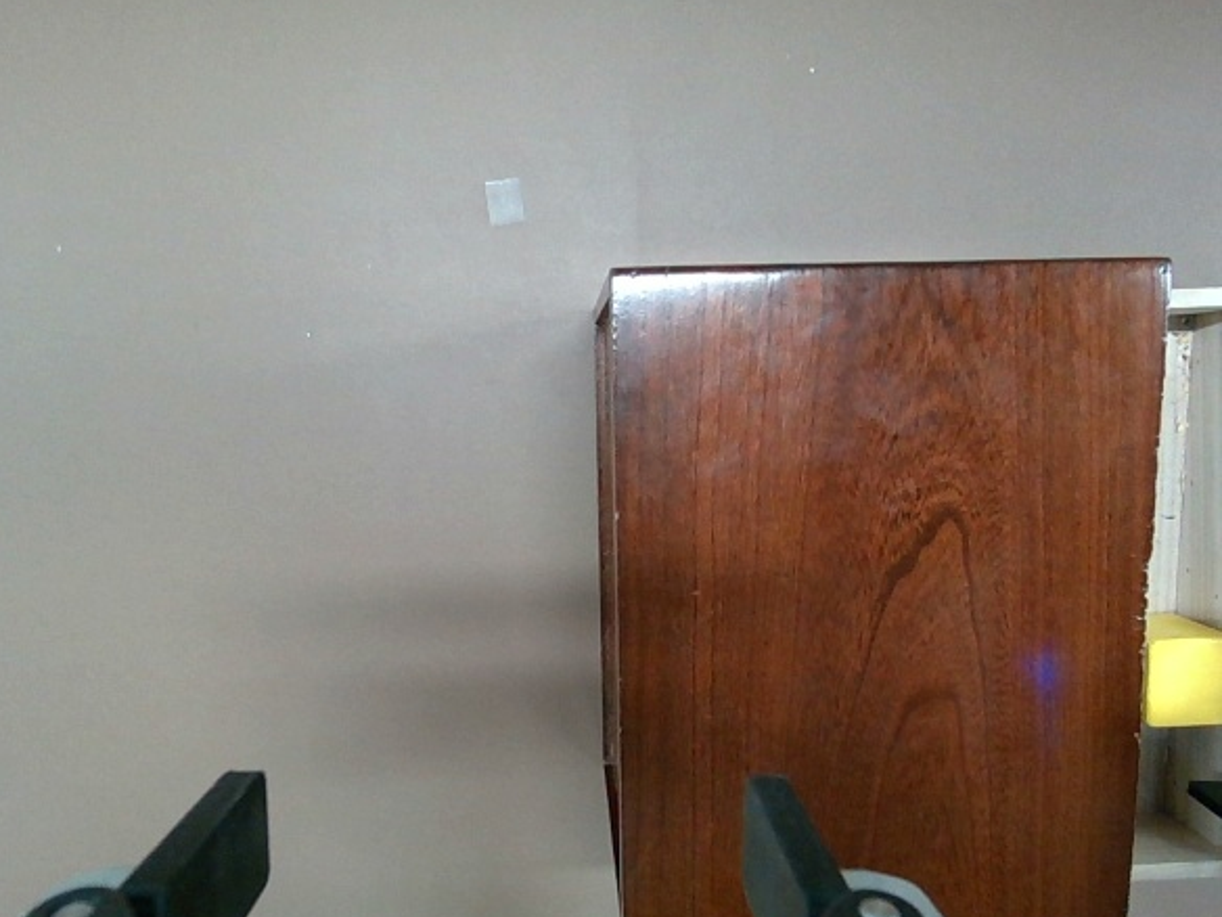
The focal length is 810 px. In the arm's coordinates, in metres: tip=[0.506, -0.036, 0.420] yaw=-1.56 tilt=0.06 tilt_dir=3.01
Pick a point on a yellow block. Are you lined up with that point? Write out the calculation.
Yellow block: pixel (1183, 671)
Spot straight below the gripper: (550, 485)
Error right in the picture ~ 0.343 m
Error up in the picture ~ -0.085 m
Picture right, in the arm's axes = (cos(yaw), sin(yaw)) = (cos(-1.56), sin(-1.56)) = (0.011, -1.000)
Picture up, in the arm's axes = (-sin(yaw), cos(yaw)) = (1.000, 0.011)
Move = error right * picture right + error up * picture up = 0.343 * (0.011, -1.000) + (-0.085) * (1.000, 0.011) = (-0.081, -0.344) m
Goal = tip + move = (0.506, -0.036) + (-0.081, -0.344) = (0.425, -0.380) m
Distance to move = sqrt((-0.081)**2 + (-0.344)**2) = 0.353 m
Lined up (within 0.02 m)? 0.353 >= 0.02, so no
